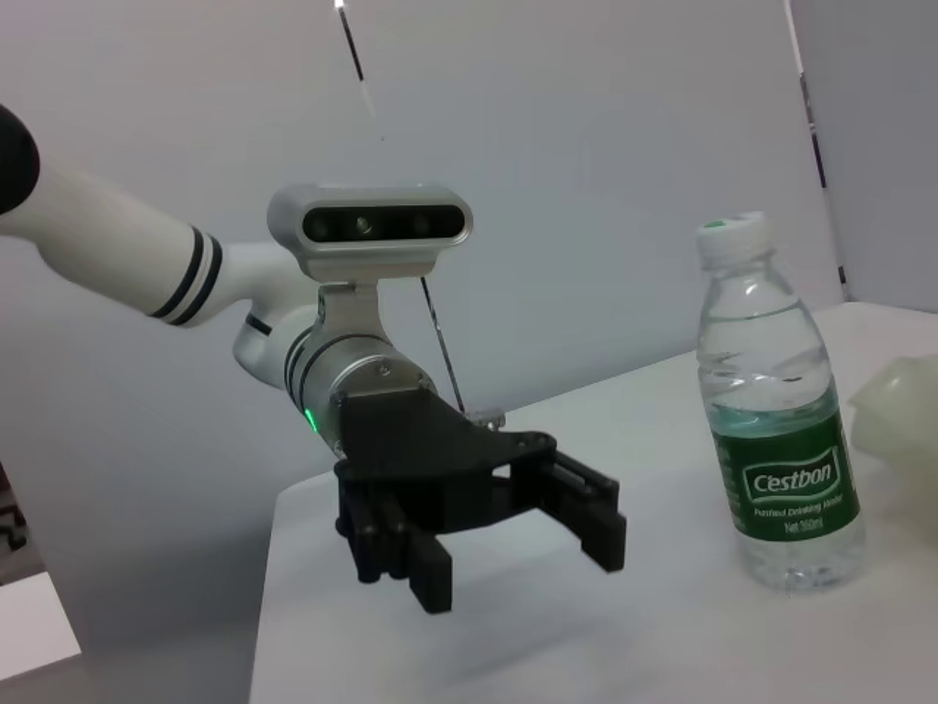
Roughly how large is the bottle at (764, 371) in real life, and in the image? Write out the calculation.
Physical size ≈ 17.9 cm
Edges: (731, 217), (811, 590)
Apparent size = sqrt((811 - 731)^2 + (590 - 217)^2) = 381 px
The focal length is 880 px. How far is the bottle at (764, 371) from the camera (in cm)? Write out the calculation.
Depth = focal length * physical size / apparent size = 880 * 17.9 / 381 = 41.3 cm
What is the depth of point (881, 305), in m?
0.86
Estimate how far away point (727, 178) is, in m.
0.88
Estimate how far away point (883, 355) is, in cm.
74.4
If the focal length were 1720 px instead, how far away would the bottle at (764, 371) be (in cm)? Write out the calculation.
Depth = focal length * physical size / apparent size = 1720 * 17.9 / 381 = 80.8 cm
